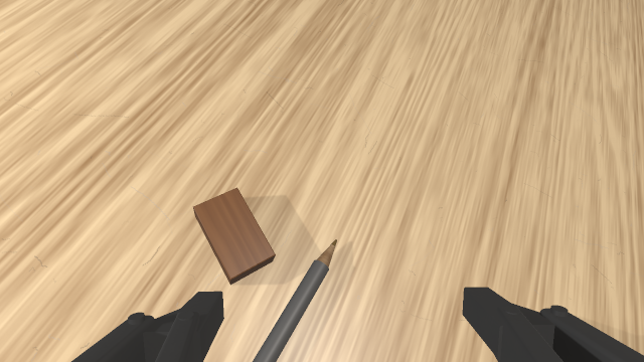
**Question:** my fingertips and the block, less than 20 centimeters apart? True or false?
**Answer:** true

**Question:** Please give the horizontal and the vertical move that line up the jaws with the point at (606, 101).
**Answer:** right 32.8 centimeters, up 9.7 centimeters

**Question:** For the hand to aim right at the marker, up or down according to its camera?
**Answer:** down

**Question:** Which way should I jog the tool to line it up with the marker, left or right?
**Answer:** left

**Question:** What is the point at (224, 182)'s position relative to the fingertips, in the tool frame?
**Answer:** left 7.7 centimeters, up 2.6 centimeters, forward 13.1 centimeters

